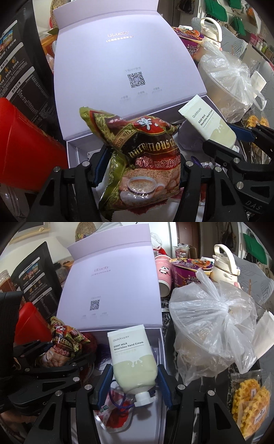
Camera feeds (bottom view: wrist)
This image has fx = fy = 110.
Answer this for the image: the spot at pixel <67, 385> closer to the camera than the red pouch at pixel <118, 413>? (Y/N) Y
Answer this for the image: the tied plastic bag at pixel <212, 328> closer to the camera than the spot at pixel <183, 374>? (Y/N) Y
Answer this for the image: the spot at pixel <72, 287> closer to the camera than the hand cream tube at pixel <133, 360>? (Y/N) N
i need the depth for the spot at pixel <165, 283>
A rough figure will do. 25 cm
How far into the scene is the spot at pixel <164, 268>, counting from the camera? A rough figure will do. 26 cm
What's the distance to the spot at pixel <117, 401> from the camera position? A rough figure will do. 14 cm
